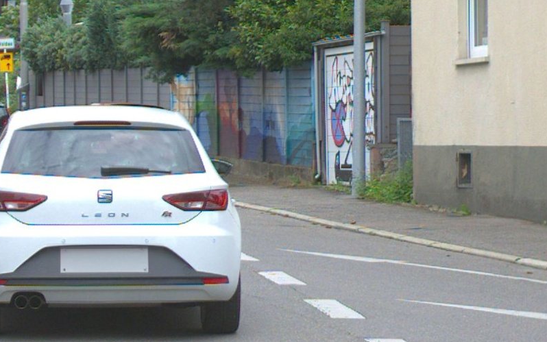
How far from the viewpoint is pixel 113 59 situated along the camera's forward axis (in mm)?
58790

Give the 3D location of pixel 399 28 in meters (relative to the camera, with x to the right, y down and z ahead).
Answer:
(2.08, -2.33, 38.61)

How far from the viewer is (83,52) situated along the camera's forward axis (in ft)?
204

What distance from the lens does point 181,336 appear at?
1502 cm

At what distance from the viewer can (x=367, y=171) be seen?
1492 inches

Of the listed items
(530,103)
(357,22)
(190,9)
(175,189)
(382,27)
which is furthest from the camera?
(190,9)

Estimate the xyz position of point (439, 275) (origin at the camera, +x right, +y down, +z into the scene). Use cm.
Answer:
(150, 94, 2130)

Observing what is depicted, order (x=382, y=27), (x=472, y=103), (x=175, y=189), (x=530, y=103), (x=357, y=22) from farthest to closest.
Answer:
(x=357, y=22) > (x=382, y=27) > (x=472, y=103) > (x=530, y=103) > (x=175, y=189)

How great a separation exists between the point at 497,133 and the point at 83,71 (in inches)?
1350

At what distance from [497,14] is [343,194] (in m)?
5.68

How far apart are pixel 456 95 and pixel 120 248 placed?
19.4m

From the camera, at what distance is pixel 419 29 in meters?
36.0

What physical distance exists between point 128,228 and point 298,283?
6.06m

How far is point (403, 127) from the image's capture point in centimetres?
3594

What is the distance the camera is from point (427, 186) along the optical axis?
34550mm

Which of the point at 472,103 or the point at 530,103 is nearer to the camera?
the point at 530,103

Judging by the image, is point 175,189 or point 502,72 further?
point 502,72

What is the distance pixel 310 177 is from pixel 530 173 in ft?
35.4

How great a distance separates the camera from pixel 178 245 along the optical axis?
13.7 meters

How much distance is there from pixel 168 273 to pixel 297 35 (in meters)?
25.9

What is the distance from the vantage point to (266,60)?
1597 inches

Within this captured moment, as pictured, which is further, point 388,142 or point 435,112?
point 388,142

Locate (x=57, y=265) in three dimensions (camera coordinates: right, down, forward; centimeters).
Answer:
(-125, 54, 1361)
